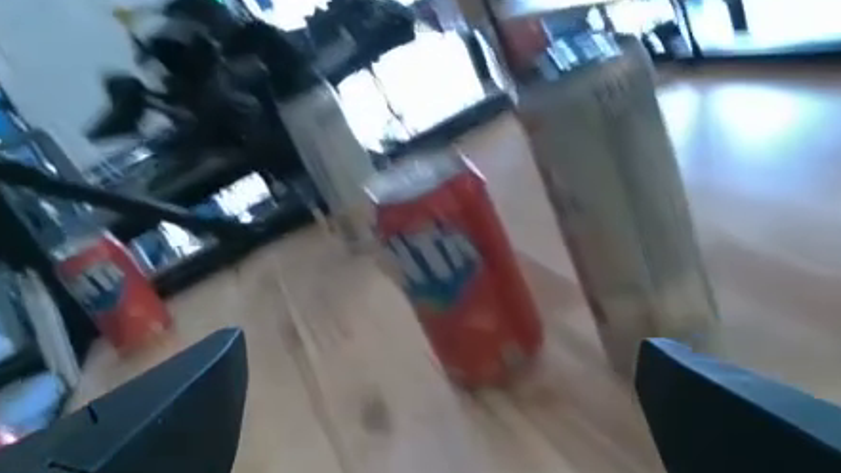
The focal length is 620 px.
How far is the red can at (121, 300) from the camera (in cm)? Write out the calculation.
Actual size ~ 12.3 cm
Edge pixels: (75, 238), (149, 338)
Apparent size = sqrt((149 - 75)**2 + (338 - 238)**2) = 124 px
Distance = focal length * actual size / apparent size = 620 * 12.3 / 124 = 61.5 cm
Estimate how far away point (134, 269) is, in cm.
63.6
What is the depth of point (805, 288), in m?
0.311
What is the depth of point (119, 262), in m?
0.619
